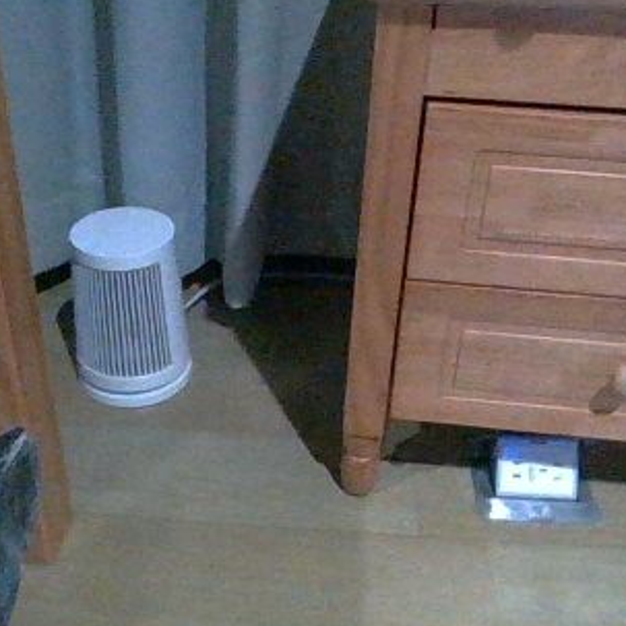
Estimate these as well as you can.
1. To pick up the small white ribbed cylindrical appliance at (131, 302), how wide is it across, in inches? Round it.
Approx. 5 inches.
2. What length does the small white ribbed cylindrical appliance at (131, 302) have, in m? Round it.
Approx. 0.23 metres.
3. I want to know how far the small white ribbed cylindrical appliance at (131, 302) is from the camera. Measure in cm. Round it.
Approx. 88 centimetres.
